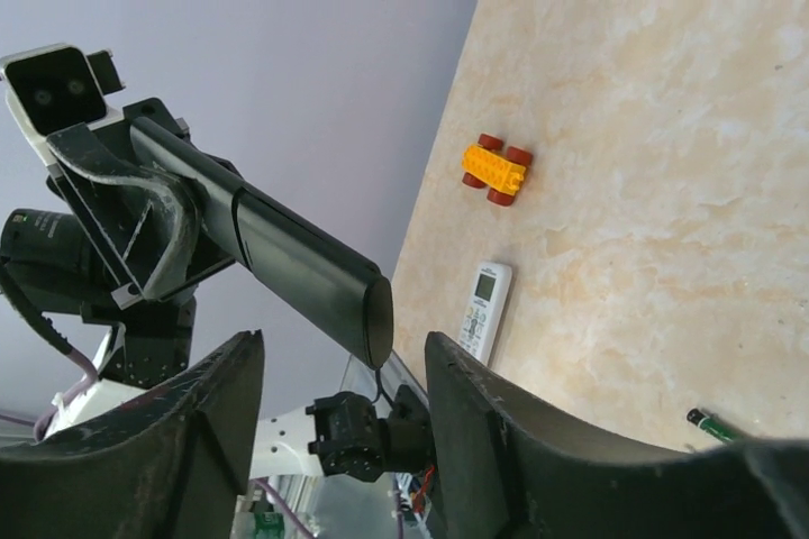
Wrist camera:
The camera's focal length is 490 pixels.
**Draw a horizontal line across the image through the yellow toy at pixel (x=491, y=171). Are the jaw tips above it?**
No.

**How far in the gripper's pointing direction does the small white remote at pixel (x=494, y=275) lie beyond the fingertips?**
About 9.6 inches.

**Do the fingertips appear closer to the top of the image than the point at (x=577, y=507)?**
Yes.

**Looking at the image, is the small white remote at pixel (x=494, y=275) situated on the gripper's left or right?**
Right.

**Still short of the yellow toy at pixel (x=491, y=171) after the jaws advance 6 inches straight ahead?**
Yes.

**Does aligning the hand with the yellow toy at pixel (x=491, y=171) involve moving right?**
Yes.

